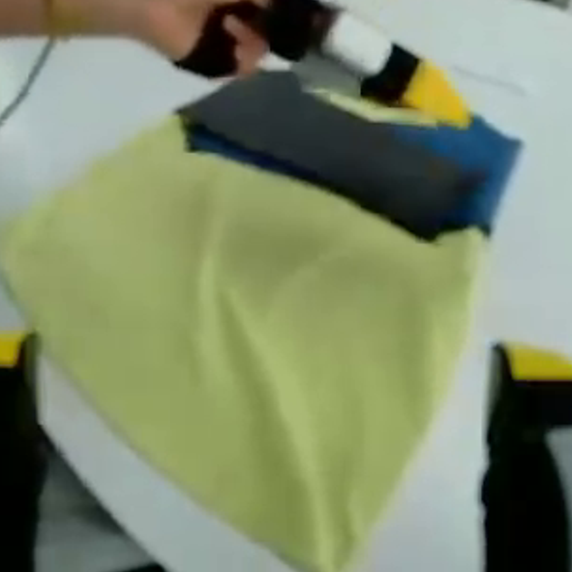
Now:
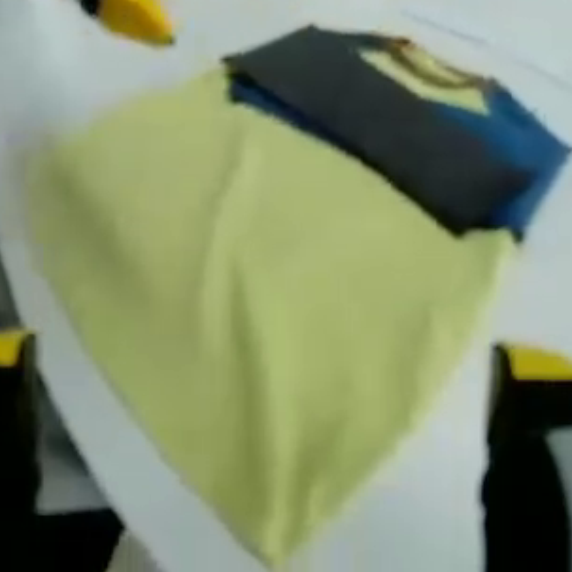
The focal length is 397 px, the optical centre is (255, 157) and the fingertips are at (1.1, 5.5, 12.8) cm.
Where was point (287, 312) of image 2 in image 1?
[285, 342]
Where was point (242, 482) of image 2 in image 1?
[278, 509]
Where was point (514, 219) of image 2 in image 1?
[480, 217]
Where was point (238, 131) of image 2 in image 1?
[203, 178]
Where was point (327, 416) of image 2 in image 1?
[345, 433]
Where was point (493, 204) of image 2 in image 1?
[458, 207]
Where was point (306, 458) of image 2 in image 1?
[336, 476]
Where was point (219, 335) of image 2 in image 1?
[224, 374]
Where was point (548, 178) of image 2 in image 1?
[504, 173]
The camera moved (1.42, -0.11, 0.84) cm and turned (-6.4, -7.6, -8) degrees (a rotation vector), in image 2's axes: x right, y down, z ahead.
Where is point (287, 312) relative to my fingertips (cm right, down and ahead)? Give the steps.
In image 1: (285, 342)
Lens distortion: too large to triangulate
Estimated depth ≈ 20.8 cm
Right of the camera ≈ 1.8 cm
Down from the camera ≈ 8.6 cm
From the fingertips = (right, down, depth) - fingertips = (1.8, 8.6, 20.8) - (1.1, 5.5, 12.8) = (0.7, 3.1, 8.0) cm
Is that point where the fingertips would close? no
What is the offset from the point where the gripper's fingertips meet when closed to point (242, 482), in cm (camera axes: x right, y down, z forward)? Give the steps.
In image 1: (278, 509)
Lens distortion: too large to triangulate
Estimated depth ≈ 13.8 cm
Right of the camera ≈ -0.6 cm
Down from the camera ≈ 15.1 cm
From the fingertips = (right, down, depth) - fingertips = (-0.6, 15.1, 13.8) - (1.1, 5.5, 12.8) = (-1.7, 9.6, 1.0) cm
Is that point where the fingertips would close? no
